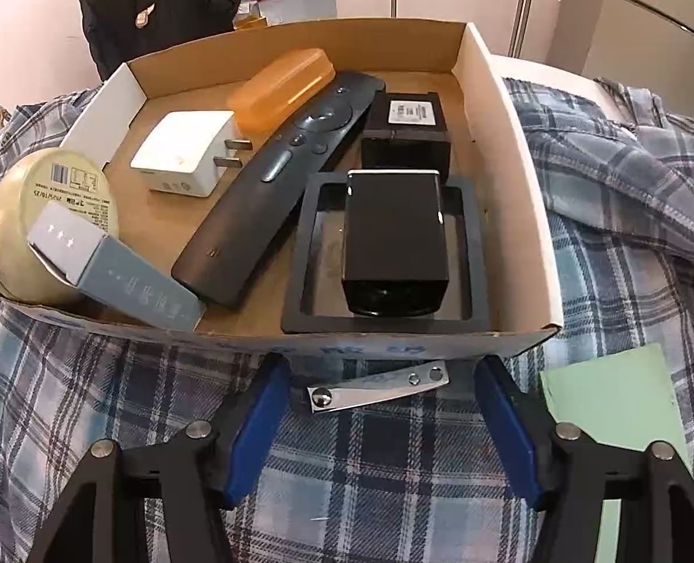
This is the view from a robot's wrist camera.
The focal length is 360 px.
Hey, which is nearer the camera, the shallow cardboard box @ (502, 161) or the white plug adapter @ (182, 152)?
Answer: The shallow cardboard box
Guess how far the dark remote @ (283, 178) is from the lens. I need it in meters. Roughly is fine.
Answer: 0.15m
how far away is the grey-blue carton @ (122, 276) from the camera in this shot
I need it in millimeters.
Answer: 91mm
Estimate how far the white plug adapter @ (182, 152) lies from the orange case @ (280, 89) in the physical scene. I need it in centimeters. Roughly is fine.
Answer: 6cm
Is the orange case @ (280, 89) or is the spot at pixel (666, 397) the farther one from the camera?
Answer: The orange case @ (280, 89)
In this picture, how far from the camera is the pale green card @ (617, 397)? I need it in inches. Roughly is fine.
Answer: 4in
